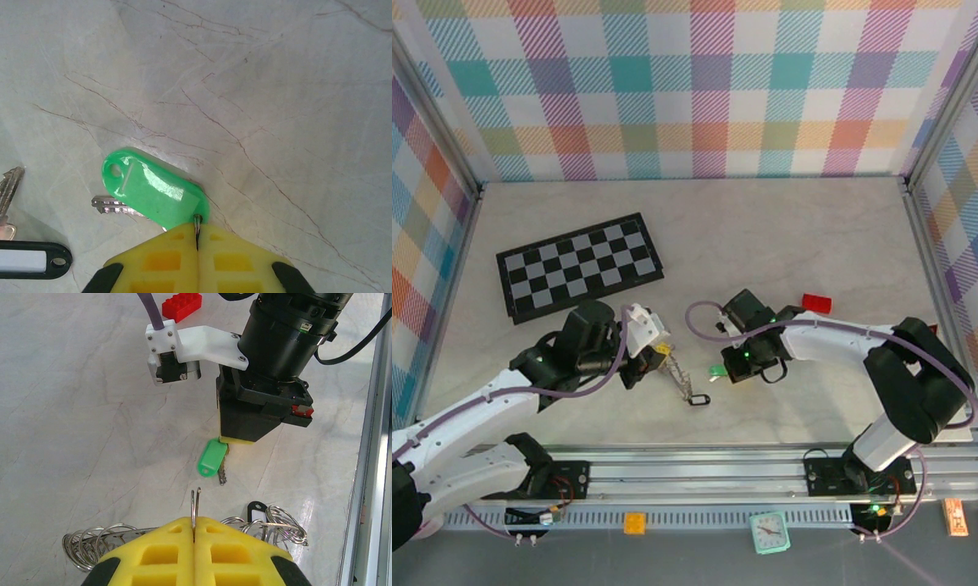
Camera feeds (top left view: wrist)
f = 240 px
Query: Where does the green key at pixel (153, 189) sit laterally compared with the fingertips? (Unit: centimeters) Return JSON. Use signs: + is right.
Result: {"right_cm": -1.8}
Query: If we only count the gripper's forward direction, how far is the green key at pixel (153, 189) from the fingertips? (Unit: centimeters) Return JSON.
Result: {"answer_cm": 1.2}
